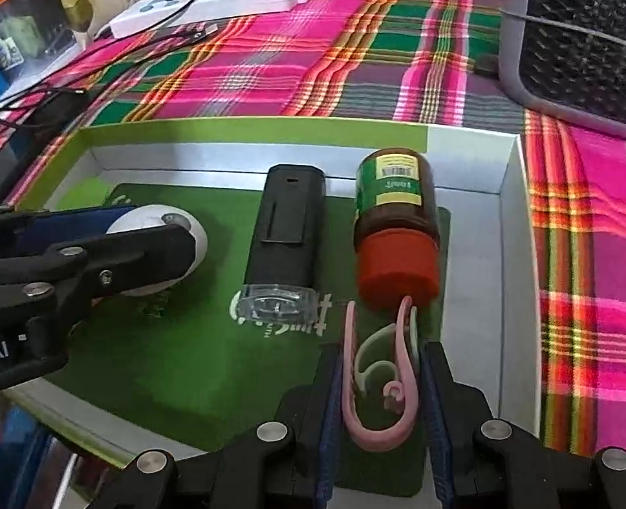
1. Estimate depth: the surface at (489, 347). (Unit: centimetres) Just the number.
12.5
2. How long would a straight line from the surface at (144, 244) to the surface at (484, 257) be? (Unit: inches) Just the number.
4.9
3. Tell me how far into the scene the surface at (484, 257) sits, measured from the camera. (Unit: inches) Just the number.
5.8
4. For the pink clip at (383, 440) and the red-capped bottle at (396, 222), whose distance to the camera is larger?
red-capped bottle
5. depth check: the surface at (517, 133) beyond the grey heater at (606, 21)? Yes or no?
yes
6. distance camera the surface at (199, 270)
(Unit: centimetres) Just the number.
16.6
